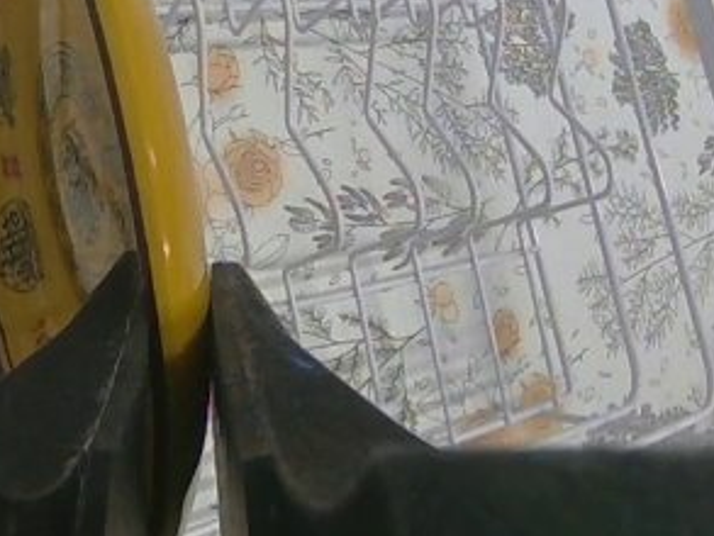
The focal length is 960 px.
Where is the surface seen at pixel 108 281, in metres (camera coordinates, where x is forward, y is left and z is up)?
(0.125, 0.033, -0.002)

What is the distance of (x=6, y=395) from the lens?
0.087 meters

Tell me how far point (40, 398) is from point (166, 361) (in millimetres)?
32

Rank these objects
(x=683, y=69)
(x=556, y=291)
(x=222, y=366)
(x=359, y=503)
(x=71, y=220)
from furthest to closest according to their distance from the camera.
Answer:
(x=683, y=69) > (x=556, y=291) > (x=71, y=220) > (x=222, y=366) > (x=359, y=503)

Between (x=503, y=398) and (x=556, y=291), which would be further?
(x=556, y=291)

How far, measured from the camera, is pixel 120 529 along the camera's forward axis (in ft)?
0.264

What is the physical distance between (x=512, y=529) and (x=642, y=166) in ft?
1.645

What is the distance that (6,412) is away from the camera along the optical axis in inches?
3.25

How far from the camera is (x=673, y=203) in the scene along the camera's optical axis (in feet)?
1.725

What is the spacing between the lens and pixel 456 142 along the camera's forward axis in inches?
16.79

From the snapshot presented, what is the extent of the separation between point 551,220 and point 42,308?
302 millimetres

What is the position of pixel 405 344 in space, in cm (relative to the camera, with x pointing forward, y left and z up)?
(39.6, -1.8, -3.0)

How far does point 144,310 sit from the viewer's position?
117 millimetres

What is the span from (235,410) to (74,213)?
108 mm

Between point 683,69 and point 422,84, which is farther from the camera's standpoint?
point 683,69

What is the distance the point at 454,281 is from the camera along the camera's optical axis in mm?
417

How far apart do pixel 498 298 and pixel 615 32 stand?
16.8cm

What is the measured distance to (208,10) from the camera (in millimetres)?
348

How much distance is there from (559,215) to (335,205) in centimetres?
13.6

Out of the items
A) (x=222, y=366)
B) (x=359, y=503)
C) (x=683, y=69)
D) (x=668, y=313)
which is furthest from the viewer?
(x=683, y=69)

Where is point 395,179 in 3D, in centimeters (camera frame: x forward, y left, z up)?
(40.2, -1.5, 3.7)

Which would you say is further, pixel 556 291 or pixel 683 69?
pixel 683 69

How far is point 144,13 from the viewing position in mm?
121
